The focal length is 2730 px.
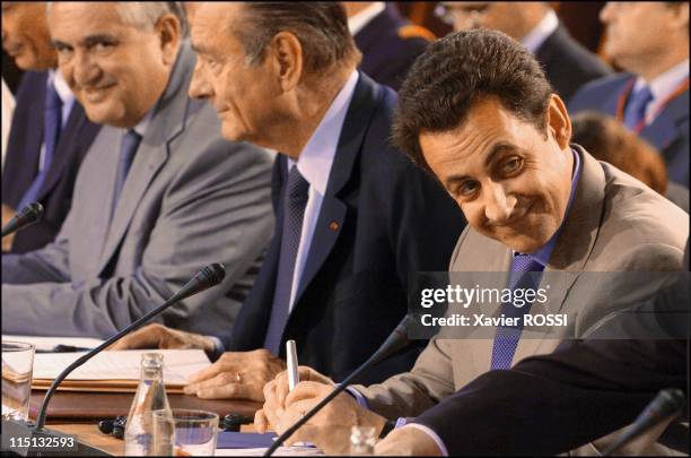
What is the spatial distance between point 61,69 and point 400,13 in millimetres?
1387

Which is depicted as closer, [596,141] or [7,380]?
[7,380]

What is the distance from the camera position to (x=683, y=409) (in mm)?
4406

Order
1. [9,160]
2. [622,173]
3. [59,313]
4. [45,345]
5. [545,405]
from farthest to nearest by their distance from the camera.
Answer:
[9,160]
[59,313]
[45,345]
[622,173]
[545,405]

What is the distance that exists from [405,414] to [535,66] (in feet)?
3.05

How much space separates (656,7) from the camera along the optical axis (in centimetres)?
948

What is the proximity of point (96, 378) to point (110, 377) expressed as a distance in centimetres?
5

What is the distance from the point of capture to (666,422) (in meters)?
4.38

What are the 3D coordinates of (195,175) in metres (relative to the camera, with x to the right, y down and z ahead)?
(-0.50, -0.18, 9.06)

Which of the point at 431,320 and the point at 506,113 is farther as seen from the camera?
the point at 431,320

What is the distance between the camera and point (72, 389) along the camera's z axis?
21.2 feet

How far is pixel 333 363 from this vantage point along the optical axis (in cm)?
726

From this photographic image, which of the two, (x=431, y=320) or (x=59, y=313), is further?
(x=59, y=313)

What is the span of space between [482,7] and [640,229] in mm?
5210

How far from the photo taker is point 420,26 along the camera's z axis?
10648 mm

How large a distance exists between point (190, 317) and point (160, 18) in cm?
160

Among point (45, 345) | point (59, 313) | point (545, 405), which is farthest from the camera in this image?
point (59, 313)

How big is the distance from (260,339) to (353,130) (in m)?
0.71

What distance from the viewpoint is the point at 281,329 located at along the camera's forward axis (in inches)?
295

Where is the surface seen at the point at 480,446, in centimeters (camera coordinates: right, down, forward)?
(22, 35, 437)

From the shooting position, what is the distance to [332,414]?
5.04 metres

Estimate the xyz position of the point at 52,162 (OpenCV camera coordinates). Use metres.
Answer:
(-1.22, -0.28, 11.34)

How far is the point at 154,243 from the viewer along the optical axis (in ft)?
29.3
